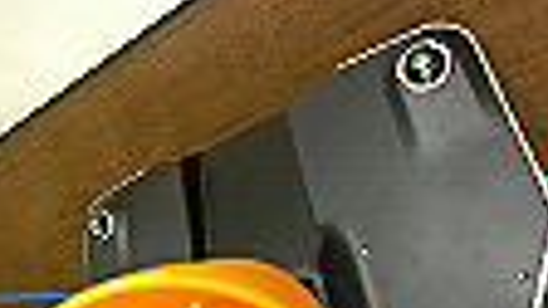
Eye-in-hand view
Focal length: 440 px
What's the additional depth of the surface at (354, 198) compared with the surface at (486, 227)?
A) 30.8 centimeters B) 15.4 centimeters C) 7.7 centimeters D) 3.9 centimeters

C

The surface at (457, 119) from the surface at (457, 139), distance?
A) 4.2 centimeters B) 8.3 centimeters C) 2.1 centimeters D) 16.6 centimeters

C

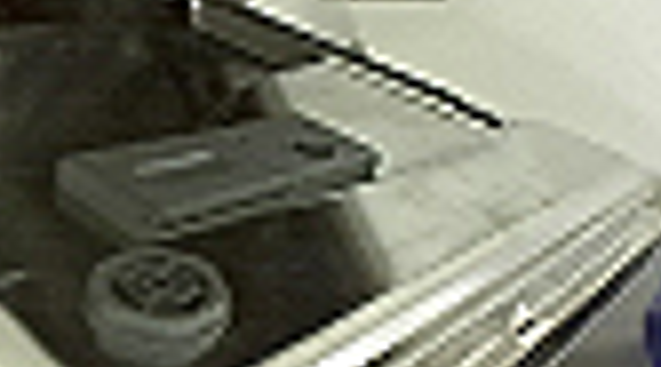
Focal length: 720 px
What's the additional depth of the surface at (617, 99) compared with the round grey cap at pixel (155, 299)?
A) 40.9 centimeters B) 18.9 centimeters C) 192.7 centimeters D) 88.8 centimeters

D

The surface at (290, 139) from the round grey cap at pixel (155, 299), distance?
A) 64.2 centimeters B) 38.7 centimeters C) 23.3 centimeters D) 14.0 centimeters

C

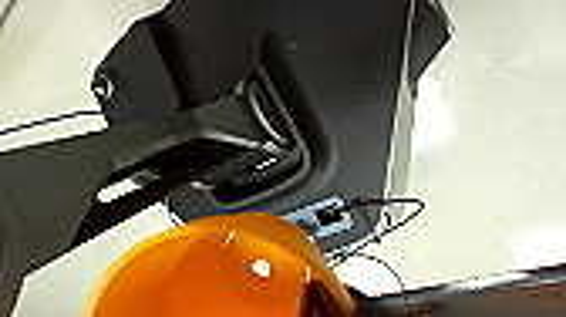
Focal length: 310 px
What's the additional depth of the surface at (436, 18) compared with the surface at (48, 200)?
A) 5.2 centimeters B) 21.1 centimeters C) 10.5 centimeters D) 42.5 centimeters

B

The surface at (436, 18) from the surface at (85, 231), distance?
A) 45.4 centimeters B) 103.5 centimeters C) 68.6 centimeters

A

